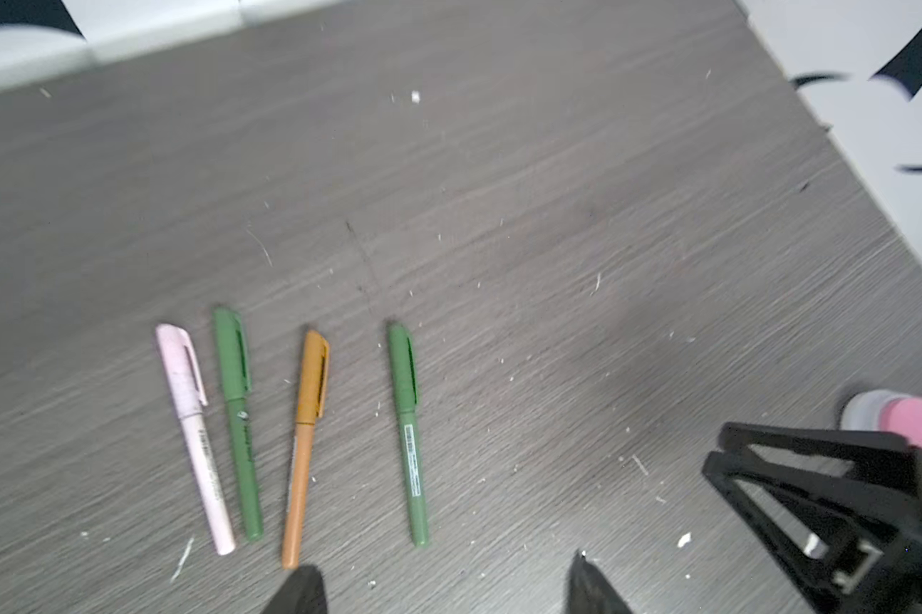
Swinging the camera right or left would put the orange pen located at column 316, row 345 farther from the centre of view. Which is it?
right
Viewed in portrait after an anticlockwise quarter-turn, does the pink pen located at column 174, row 342 lie toward the top or bottom?
bottom
From the camera's viewpoint, on which side of the orange pen located at column 316, row 345 is the pink pen located at column 174, row 342 located: left or right?
left
